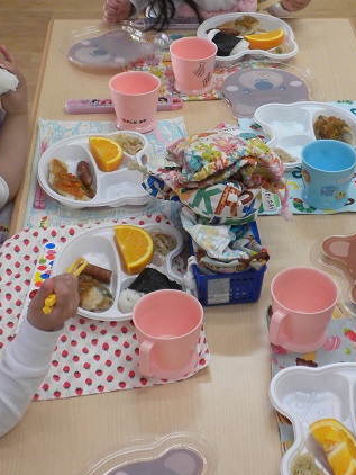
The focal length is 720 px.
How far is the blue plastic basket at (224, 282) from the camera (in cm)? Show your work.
Opposite edges: (251, 222), (251, 303)
Real span ~ 11.7 cm
Span in the image = 303 - 222 = 81 px
Depth = focal length * real span / span in the image = 720 * 11.7 / 81 = 104.0 cm
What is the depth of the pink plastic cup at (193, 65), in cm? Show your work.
Opposite edges: (193, 36), (193, 95)
Real span ~ 12.1 cm
Span in the image = 95 - 36 = 59 px
Depth = focal length * real span / span in the image = 720 * 12.1 / 59 = 147.7 cm
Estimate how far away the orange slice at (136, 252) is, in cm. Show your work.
Opposite edges: (134, 225), (134, 274)
Real span ~ 7.7 cm
Span in the image = 274 - 225 = 49 px
Depth = focal length * real span / span in the image = 720 * 7.7 / 49 = 113.1 cm
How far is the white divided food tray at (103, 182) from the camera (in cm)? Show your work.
Opposite edges: (37, 165), (145, 165)
Real span ~ 19.2 cm
Span in the image = 145 - 37 = 108 px
Depth = focal length * real span / span in the image = 720 * 19.2 / 108 = 128.0 cm
